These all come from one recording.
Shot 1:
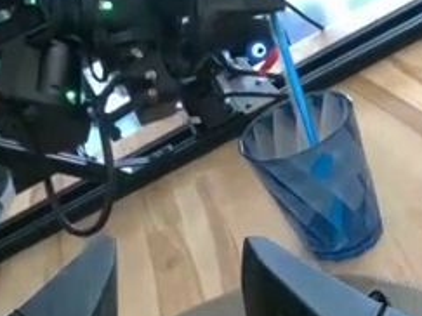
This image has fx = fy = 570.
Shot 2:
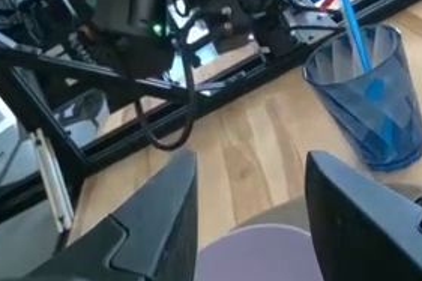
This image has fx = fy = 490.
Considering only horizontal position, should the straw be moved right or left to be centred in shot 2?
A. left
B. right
A. left
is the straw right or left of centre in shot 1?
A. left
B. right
B. right
